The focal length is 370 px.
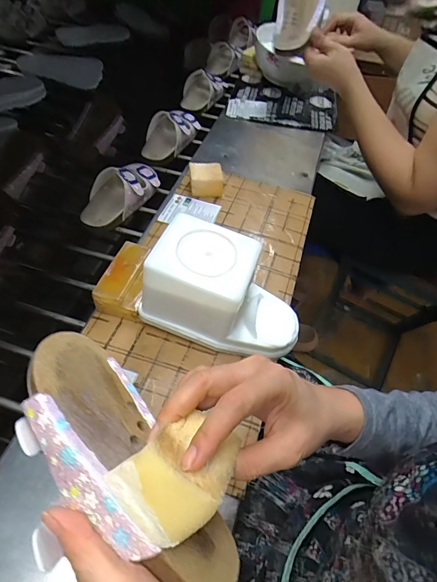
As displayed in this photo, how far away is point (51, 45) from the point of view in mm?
1110

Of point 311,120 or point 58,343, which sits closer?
point 58,343

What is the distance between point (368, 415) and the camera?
0.922 ft

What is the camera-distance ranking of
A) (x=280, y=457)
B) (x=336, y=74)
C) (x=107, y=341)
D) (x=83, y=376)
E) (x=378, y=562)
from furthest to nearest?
(x=336, y=74) > (x=107, y=341) > (x=83, y=376) > (x=280, y=457) > (x=378, y=562)

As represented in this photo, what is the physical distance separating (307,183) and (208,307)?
440 mm

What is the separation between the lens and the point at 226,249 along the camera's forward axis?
1.321 feet

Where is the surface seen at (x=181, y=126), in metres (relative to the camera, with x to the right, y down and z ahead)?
(-0.077, -0.347, 0.773)

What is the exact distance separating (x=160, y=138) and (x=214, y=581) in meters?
0.773

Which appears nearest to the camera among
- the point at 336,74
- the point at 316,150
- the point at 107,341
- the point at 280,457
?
the point at 280,457

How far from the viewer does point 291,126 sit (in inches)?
31.93

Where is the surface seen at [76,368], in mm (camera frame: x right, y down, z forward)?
(-102, 56, 265)

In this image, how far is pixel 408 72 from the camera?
25.68 inches

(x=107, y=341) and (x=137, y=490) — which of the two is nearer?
(x=137, y=490)

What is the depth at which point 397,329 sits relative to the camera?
1.470m

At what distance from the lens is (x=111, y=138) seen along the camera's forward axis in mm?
783

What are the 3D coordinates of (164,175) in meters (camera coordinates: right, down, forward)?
(-0.112, -0.238, 0.759)

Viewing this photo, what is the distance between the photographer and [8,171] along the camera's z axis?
2.162 feet

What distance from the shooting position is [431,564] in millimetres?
177

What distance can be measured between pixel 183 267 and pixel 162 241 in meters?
0.039

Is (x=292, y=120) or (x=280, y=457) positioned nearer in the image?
(x=280, y=457)

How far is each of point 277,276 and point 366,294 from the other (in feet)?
2.964

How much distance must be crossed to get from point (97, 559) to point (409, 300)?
107.3 centimetres

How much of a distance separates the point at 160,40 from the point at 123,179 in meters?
0.847
